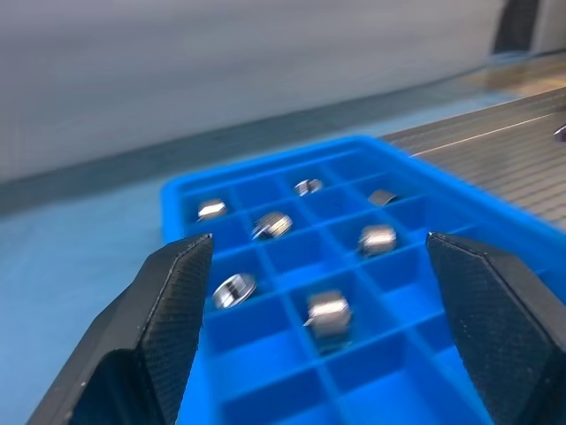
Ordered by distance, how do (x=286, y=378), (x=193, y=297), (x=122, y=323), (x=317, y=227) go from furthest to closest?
1. (x=317, y=227)
2. (x=286, y=378)
3. (x=193, y=297)
4. (x=122, y=323)

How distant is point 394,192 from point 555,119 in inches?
15.11

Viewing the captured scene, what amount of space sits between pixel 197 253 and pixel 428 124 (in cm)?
44.7

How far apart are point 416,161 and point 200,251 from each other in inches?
11.54

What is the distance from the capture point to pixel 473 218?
0.879 feet

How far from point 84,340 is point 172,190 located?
28.2 centimetres

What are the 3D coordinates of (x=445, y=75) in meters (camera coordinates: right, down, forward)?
(0.386, -0.322, 0.811)

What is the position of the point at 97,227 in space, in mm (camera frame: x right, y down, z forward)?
(-222, 18, 419)

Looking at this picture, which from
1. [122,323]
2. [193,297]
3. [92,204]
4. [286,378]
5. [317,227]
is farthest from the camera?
[92,204]

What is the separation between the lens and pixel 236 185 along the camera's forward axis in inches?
14.04

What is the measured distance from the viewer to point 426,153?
47.0 cm

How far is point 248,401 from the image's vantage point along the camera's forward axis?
17.1cm

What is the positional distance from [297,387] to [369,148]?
27.5cm

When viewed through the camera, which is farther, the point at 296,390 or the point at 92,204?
the point at 92,204

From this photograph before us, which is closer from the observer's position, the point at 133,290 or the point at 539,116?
the point at 133,290

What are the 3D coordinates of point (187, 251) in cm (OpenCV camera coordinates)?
(-2.3, 1.0, 8.6)

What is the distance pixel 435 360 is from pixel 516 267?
132 mm

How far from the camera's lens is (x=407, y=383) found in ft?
0.65

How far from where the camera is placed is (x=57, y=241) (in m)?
0.40

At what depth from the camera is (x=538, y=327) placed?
0.204 ft

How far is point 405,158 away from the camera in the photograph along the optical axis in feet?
1.13

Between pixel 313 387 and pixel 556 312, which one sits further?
pixel 313 387

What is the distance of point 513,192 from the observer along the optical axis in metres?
0.36
